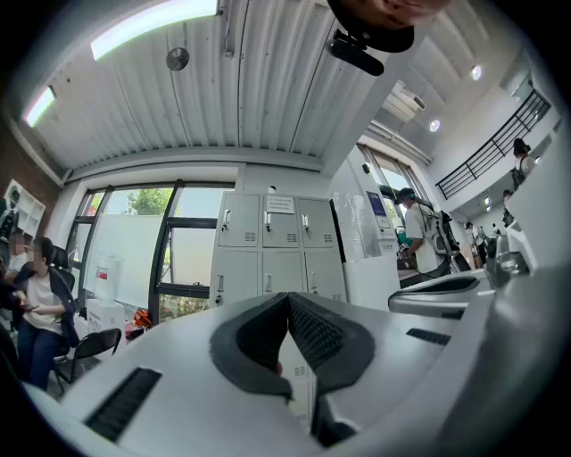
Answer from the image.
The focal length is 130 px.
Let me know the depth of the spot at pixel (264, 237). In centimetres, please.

That's 89.3 cm.

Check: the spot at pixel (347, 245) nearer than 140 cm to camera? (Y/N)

Y.

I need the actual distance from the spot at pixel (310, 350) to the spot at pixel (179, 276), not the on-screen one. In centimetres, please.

Somewhere around 188.0 cm.

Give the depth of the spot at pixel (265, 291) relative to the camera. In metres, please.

Roughly 0.764 m.

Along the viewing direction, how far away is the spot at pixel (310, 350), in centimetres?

7.4 cm, roughly.

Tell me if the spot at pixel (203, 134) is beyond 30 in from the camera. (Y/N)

Y.

